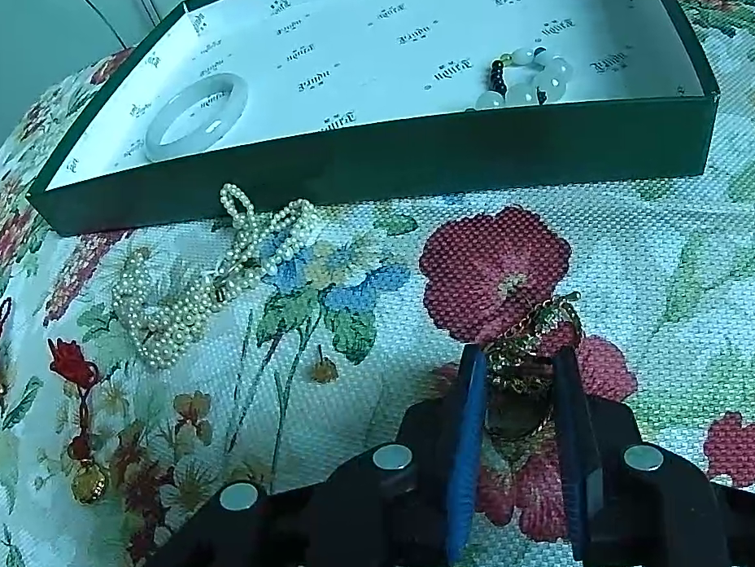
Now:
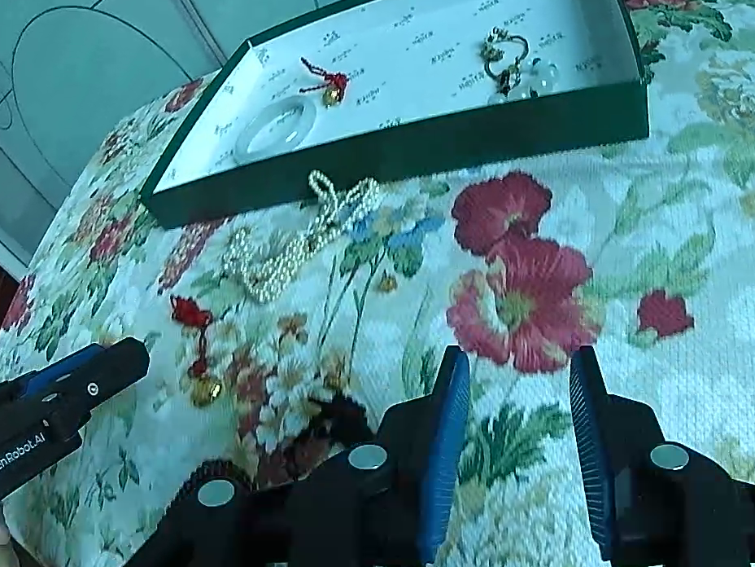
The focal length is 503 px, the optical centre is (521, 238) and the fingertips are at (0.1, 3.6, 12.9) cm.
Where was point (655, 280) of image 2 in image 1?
[727, 398]
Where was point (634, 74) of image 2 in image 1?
[693, 85]
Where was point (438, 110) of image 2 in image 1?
[407, 110]
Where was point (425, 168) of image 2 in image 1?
[383, 190]
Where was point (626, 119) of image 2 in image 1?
[679, 146]
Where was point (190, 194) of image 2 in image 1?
[88, 194]
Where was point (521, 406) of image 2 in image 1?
out of view
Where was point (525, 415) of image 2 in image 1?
out of view
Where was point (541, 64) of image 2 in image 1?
[546, 57]
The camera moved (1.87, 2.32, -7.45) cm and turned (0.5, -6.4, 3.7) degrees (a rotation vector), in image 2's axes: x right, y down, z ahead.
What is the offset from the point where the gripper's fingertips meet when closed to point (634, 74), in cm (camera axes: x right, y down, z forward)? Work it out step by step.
Match in image 1: (693, 85)
Lens distortion: noticeable, but triangulation still works here
Corrected for the turn = (693, 85) rotated by (-0.5, 6.4, -3.7) degrees = (747, 70)
Shift in x = 747 − 634 = 113 px
Pixels from centre = 747 − 521 = 226 px
Depth = (focal length × move right − pixels from centre × move ahead) / shift = (503 × 1.87 − 226 × (-7.45)) / 113 = (940.61 − (-1683.7)) / 113 = 2624.31 / 113 = 23.2 cm
Right of the camera ≈ 5.6 cm
Down from the camera ≈ -8.0 cm
From the fingertips = (right, down, depth) − fingertips = (5.6, -8.0, 23.2) − (0.1, 3.6, 12.9) = (5.5, -11.6, 10.3) cm
Between the fingers? no
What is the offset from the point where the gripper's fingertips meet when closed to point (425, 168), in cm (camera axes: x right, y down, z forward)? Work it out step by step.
Match in image 1: (383, 190)
Lens distortion: small
Corrected for the turn = (383, 190) rotated by (-0.5, 6.4, -3.7) degrees = (439, 203)
Shift in y = 203 − 168 = 35 px
Pixels from centre = 203 − 238 = -35 px
Depth = (focal length × move down − pixels from centre × move ahead) / shift = (503 × 2.32 − (-35) × (-7.45)) / 35 = (1166.96 − 260.75) / 35 = 906.21 / 35 = 25.9 cm
Right of the camera = (x − centre x) × depth / focal length = (425 − 521) × 25.9 / 503 = -4.9 cm
Down from the camera = (y − centre y) × depth / focal length = (168 − 238) × 25.9 / 503 = -3.6 cm
From the fingertips = (right, down, depth) − fingertips = (-4.9, -3.6, 25.9) − (0.1, 3.6, 12.9) = (-5.0, -7.2, 13.0) cm
Between the fingers? no
